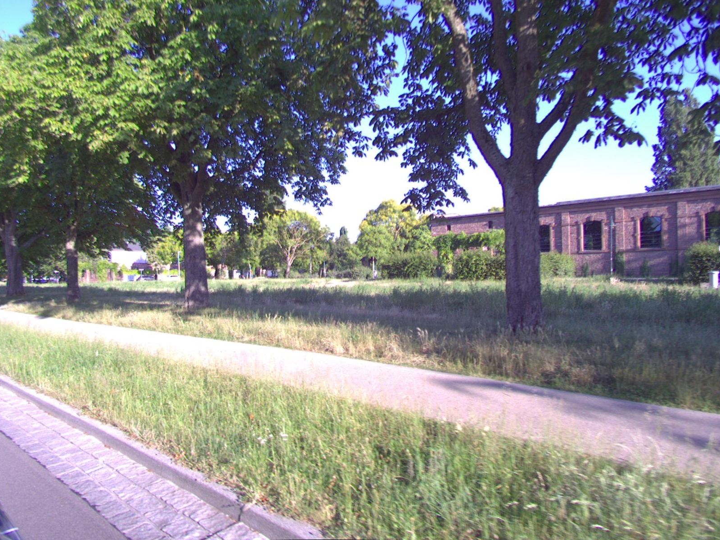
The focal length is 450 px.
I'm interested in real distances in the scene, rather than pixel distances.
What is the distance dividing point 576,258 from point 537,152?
127 feet

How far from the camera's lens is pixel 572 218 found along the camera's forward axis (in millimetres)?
42430

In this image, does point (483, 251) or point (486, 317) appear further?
point (483, 251)

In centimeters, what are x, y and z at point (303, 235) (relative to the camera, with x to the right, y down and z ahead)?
(-788, -468, 6117)

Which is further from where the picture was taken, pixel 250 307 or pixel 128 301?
pixel 128 301

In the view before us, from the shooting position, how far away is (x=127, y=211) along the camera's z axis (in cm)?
1852

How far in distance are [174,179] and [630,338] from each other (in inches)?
511

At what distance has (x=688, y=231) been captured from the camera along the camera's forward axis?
37.4m

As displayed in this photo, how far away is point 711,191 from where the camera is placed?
36.6m

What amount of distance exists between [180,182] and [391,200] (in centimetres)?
3807

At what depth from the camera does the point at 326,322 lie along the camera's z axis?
8.28 metres

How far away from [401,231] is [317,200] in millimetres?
39853

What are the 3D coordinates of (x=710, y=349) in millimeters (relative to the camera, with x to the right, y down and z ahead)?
(3887, 861, 5295)

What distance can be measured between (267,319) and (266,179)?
8.93 m

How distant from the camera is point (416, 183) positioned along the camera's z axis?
411 inches

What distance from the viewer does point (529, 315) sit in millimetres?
7277

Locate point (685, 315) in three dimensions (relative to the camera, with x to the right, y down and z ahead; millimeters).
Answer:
(5011, 683, 7319)

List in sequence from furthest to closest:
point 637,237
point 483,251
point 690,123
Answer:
point 637,237 > point 483,251 > point 690,123

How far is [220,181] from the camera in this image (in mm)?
13814

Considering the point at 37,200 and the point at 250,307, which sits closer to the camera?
the point at 250,307

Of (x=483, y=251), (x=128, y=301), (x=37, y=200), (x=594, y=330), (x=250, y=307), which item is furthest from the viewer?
(x=483, y=251)

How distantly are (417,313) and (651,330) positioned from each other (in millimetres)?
3695

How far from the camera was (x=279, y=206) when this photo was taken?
16.6 meters
